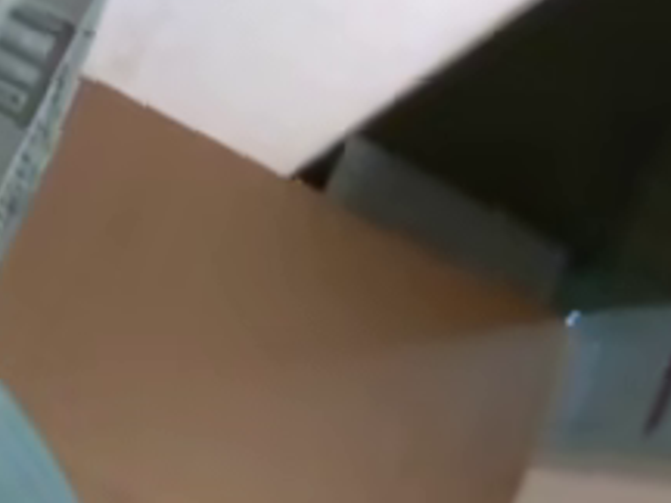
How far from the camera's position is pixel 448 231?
1.346 m

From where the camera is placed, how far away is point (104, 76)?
1127 millimetres

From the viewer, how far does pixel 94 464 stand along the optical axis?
3.578 ft

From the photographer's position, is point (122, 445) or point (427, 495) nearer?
point (122, 445)

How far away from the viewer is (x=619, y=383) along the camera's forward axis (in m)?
2.639

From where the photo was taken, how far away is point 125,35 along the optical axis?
3.306 ft

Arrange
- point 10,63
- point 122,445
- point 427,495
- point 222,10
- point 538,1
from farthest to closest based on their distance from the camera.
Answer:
point 427,495, point 122,445, point 222,10, point 538,1, point 10,63

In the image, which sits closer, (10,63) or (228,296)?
(10,63)

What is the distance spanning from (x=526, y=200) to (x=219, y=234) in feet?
1.342

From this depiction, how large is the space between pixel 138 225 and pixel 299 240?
0.197 meters

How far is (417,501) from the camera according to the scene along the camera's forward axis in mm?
1245

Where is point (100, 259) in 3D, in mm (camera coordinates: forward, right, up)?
(1125, -266, -7)

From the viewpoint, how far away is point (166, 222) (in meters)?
1.163

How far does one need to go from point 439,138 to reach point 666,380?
141.2 cm

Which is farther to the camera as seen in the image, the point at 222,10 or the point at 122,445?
the point at 122,445

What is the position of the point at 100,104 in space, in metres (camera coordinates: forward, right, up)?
(1.150, -0.270, 0.171)

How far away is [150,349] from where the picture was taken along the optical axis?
1.134 meters

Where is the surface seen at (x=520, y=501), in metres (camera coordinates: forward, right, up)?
(1.299, 0.220, -0.309)

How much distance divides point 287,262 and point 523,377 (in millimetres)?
337

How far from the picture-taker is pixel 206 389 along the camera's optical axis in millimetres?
1155

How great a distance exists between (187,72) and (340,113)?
0.522 ft

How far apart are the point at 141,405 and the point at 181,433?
0.057 metres

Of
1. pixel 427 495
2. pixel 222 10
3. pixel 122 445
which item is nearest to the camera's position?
pixel 222 10
